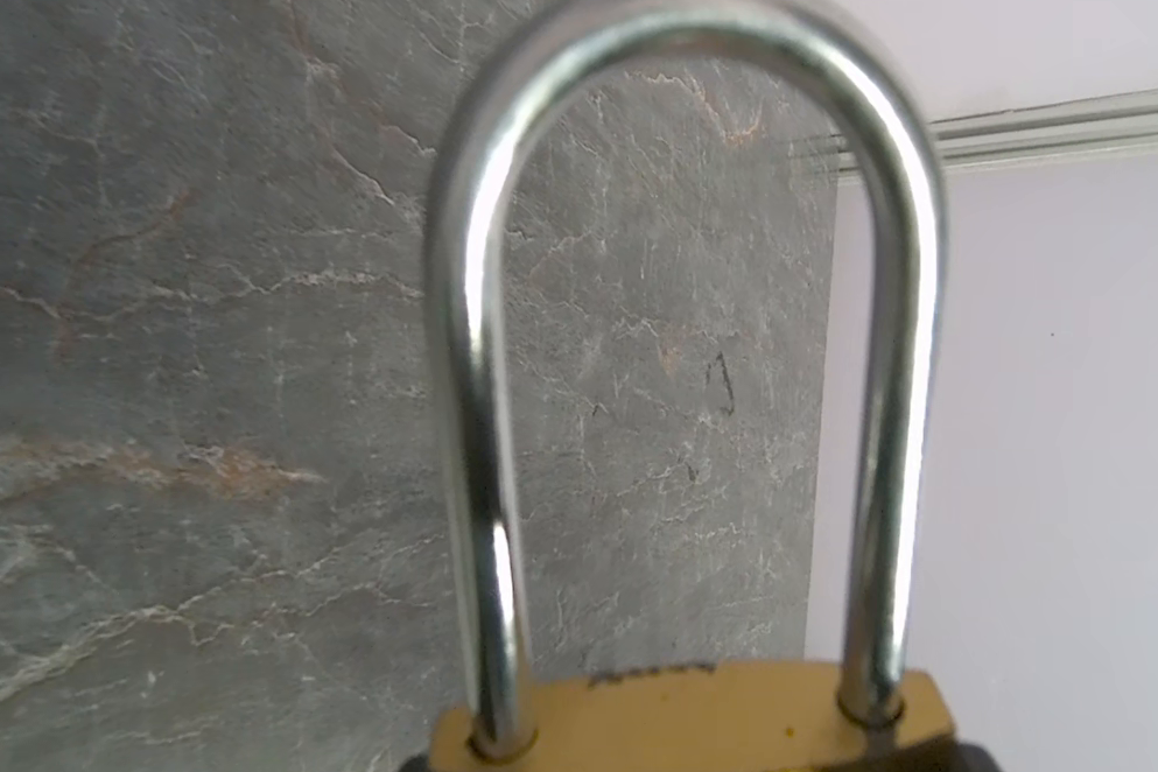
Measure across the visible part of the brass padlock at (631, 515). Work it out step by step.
True size ≈ 4.8 cm
Edges: (450, 517), (915, 512)
Size in pixels = √((915 - 450)² + (517 - 512)²) = 465 px
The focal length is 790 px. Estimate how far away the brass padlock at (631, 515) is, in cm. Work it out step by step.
Depth = focal length × true size / size in pixels = 790 × 4.8 / 465 = 8.2 cm
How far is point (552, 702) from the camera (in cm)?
8.8
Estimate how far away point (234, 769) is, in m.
0.188
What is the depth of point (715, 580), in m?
0.461
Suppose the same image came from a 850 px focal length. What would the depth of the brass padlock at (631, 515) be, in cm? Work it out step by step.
Depth = focal length × true size / size in pixels = 850 × 4.8 / 465 = 8.8 cm
